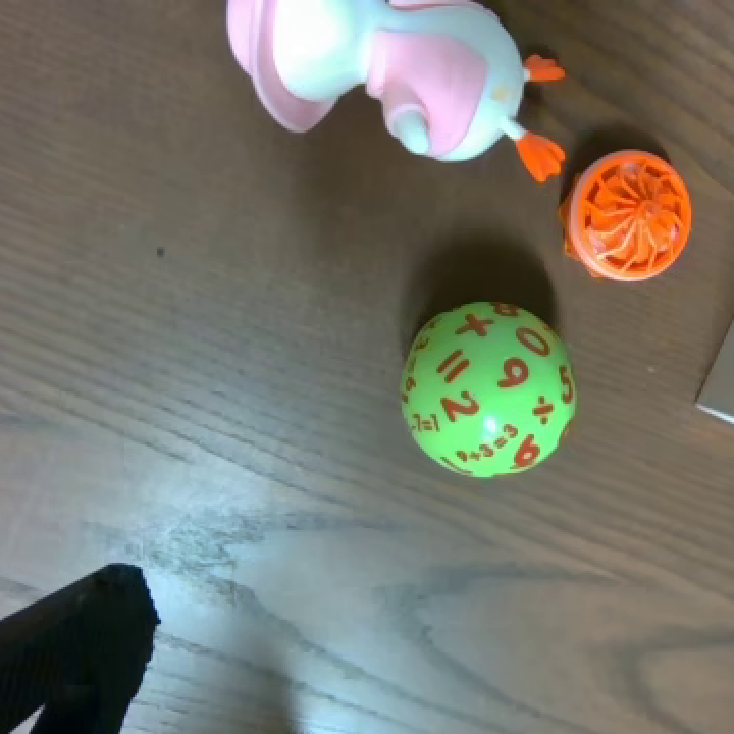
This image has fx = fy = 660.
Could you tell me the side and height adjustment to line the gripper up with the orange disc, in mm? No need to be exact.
Right 68 mm; up 13 mm.
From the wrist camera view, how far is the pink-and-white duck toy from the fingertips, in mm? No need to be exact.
Approx. 186 mm.
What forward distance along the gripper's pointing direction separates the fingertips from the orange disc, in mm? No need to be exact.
Approx. 192 mm.
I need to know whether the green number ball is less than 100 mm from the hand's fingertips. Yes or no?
No.
